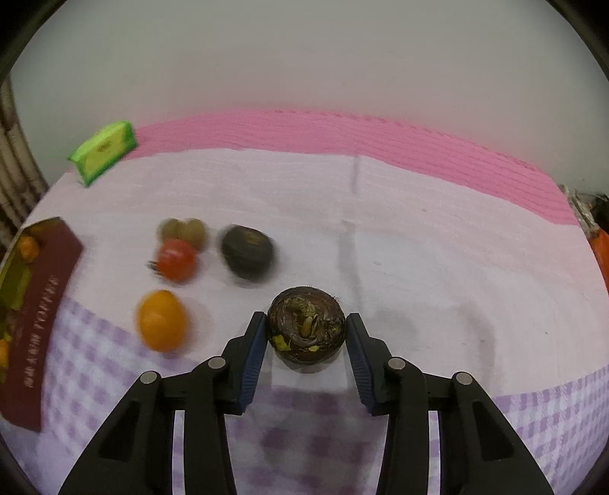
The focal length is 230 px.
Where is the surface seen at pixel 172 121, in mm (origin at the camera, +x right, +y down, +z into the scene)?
(-285, -294, 382)

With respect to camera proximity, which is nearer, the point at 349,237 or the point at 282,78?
the point at 349,237

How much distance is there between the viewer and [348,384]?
0.386 ft

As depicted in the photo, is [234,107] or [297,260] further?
[234,107]

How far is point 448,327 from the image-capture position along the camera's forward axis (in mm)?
134

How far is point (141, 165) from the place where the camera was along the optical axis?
27.6 centimetres

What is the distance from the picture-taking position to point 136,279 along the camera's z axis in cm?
15.7

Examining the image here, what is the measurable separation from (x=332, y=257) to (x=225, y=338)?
93 millimetres

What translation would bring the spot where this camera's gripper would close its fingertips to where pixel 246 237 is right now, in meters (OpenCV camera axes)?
(-0.039, -0.050, 0.019)

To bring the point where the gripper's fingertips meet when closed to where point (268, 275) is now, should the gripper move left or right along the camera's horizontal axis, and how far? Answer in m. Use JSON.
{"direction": "left", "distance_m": 0.027}

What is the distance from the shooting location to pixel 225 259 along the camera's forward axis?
0.141 m

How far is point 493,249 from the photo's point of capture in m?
0.176

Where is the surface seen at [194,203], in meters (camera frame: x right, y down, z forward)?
(-0.111, -0.054, 0.211)

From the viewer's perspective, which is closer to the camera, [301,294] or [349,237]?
[301,294]

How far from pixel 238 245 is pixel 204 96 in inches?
15.37

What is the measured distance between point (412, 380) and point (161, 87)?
1.873ft

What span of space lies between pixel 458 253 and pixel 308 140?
0.748ft

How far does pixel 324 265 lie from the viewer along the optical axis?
167mm

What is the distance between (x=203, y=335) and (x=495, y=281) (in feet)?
0.767

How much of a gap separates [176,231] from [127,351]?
0.333 feet

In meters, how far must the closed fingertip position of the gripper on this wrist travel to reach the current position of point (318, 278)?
0.039

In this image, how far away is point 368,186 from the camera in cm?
22.1

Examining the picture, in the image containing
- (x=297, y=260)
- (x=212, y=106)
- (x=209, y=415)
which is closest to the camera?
(x=209, y=415)

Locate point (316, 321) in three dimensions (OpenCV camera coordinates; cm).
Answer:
(0.5, 2.9, 10.6)

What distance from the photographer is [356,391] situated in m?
0.115

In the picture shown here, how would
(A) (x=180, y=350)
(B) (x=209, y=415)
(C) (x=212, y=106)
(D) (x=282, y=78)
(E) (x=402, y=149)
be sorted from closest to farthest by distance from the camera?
(B) (x=209, y=415) → (A) (x=180, y=350) → (E) (x=402, y=149) → (D) (x=282, y=78) → (C) (x=212, y=106)

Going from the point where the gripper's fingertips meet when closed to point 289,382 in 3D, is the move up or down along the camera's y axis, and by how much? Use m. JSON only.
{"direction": "down", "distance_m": 0.033}
